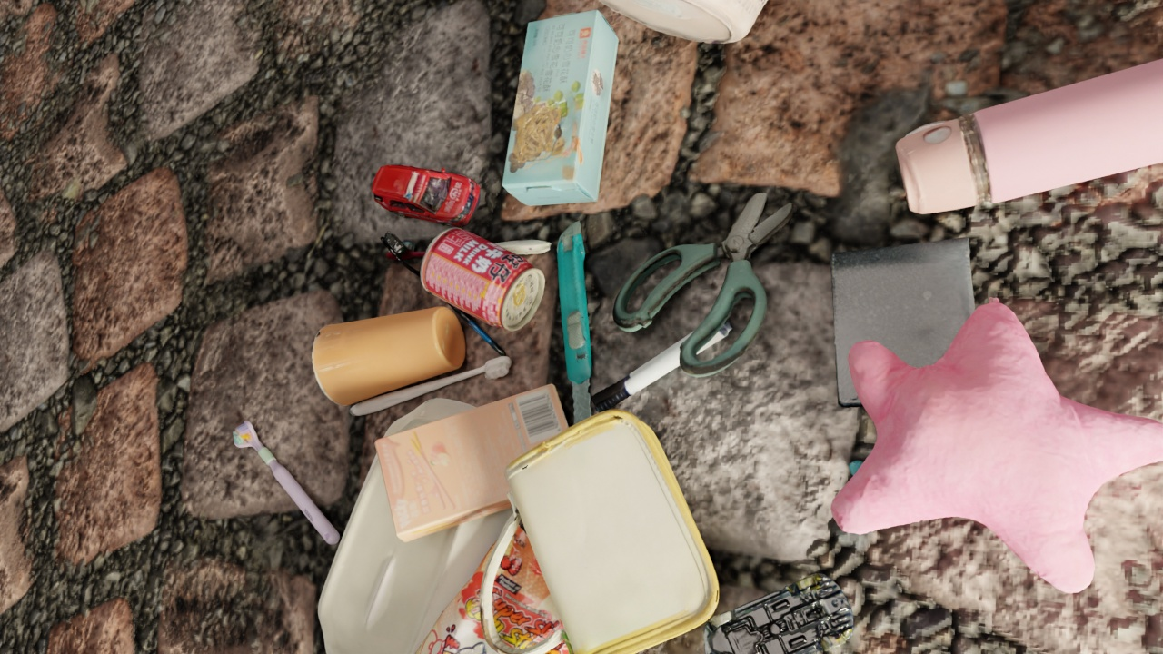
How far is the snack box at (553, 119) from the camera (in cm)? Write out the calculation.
Edge pixels: (578, 13), (547, 206)
Real size: about 17.9 cm
Apparent size = sqrt((578 - 547)^2 + (206 - 13)^2) = 195 px
Focal length: about 830 px
Depth = focal length * real size / apparent size = 830 * 17.9 / 195 = 76.2 cm
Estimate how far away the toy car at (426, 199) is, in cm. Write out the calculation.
Edge pixels: (372, 183), (477, 204)
Real size: about 10.6 cm
Apparent size = sqrt((477 - 372)^2 + (204 - 183)^2) = 107 px
Depth = focal length * real size / apparent size = 830 * 10.6 / 107 = 82.2 cm
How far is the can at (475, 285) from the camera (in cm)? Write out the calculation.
Edge pixels: (426, 248), (539, 306)
Real size: about 11.2 cm
Apparent size = sqrt((539 - 426)^2 + (306 - 248)^2) = 127 px
Depth = focal length * real size / apparent size = 830 * 11.2 / 127 = 73.2 cm
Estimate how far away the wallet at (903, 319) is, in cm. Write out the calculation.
Edge pixels: (859, 250), (859, 405)
Real size: about 11.1 cm
Apparent size = 405 - 250 = 155 px
Depth = focal length * real size / apparent size = 830 * 11.1 / 155 = 59.4 cm
